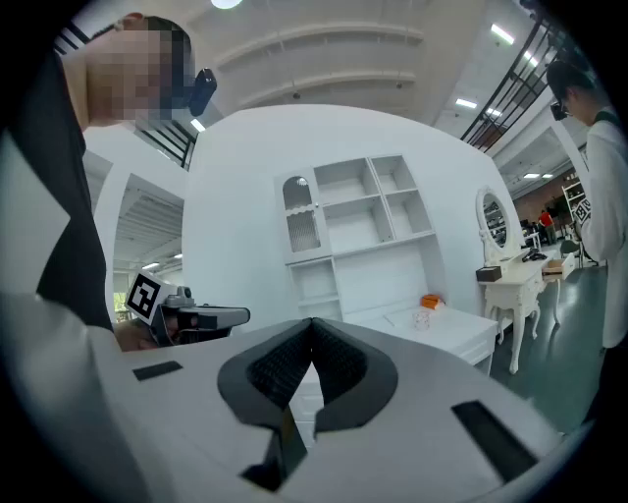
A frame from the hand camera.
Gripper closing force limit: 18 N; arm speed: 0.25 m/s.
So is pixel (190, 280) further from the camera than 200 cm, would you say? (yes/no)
no
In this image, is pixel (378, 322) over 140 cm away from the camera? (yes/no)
no
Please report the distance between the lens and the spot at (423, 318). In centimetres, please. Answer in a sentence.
The z-distance from the camera to the spot at (423, 318) is 62.2 cm.
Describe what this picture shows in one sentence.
A wide-angle view past a dark gripper shows a bright indoor space with a white desk and shelving unit, a white vanity table, and people standing on either side.
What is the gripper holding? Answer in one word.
Nothing
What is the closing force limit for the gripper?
The gripper's closing force limit is 18 N.
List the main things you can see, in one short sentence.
I can see a white desk with shelves, a white dressing table with an oval mirror, a small orange object, some people and the gripper's jaws.
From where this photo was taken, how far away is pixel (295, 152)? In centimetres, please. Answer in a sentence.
Relative to the camera, pixel (295, 152) sits at a depth of 129.3 cm.
